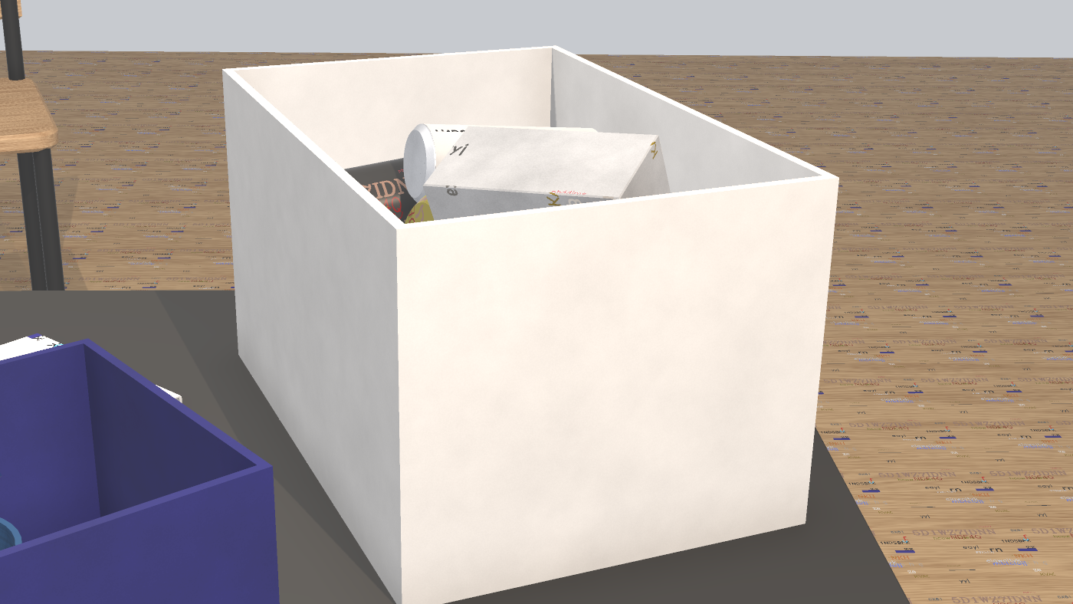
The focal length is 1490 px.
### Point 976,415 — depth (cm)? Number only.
250.7

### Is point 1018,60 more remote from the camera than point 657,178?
Yes

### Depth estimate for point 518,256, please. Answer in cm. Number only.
76.4

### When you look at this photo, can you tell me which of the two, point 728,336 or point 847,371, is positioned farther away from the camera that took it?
point 847,371

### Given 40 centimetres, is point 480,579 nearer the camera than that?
No

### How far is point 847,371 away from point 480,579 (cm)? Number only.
193.3

